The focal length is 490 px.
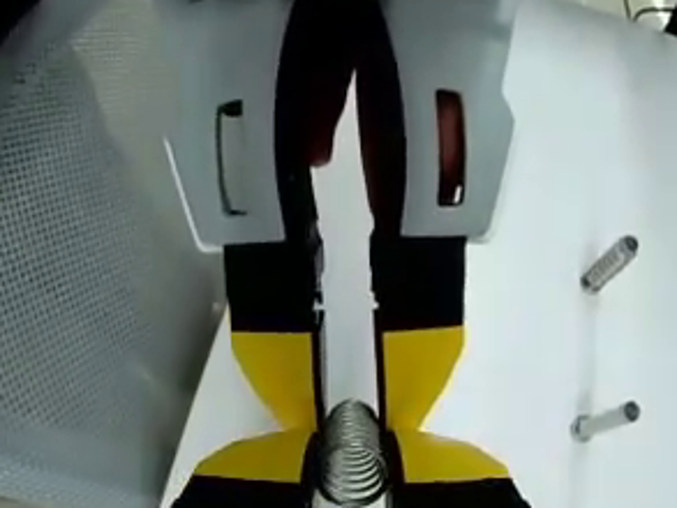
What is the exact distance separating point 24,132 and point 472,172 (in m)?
0.218

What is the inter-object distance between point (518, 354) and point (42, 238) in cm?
27.5

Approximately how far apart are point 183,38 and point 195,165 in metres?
0.030

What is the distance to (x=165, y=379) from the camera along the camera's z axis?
28.3 centimetres

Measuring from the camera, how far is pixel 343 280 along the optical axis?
11.92 inches

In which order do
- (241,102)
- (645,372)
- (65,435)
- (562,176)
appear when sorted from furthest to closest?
(562,176) → (645,372) → (65,435) → (241,102)

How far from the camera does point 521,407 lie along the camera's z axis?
0.869ft

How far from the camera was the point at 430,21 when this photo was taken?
0.098m

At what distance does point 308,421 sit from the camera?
12.5cm

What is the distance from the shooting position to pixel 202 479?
85mm

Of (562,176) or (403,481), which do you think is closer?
(403,481)

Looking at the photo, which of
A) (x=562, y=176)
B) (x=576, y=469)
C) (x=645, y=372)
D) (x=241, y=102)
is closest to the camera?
(x=241, y=102)

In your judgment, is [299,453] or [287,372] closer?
[299,453]

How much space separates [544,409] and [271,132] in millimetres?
240

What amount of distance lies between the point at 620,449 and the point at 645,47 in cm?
42.1

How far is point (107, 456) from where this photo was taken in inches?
8.87

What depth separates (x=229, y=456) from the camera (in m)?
0.094

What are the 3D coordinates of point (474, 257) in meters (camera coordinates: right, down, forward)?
(0.088, 0.003, 0.310)

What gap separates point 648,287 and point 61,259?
371mm

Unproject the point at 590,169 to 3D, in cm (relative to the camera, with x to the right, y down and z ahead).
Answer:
(19.8, -6.4, 34.4)

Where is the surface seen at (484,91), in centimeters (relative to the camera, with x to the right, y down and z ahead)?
(3.3, -3.7, 10.3)

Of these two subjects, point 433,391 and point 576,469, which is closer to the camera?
point 433,391

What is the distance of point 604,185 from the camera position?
0.338 metres
